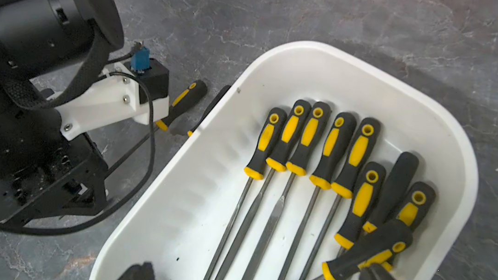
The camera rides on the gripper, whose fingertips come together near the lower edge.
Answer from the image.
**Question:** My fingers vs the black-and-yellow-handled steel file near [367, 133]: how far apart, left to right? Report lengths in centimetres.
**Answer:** 8.6 centimetres to the right, more or less.

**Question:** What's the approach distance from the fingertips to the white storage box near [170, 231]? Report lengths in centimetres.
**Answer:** Roughly 11.7 centimetres.

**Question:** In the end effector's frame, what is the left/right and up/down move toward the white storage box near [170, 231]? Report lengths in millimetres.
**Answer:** It's 70 millimetres to the left and 110 millimetres down.

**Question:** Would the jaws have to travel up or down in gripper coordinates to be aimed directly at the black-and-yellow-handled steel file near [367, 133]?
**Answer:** It's down.

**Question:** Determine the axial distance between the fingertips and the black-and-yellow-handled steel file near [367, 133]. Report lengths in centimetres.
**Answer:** Close to 14.5 centimetres.

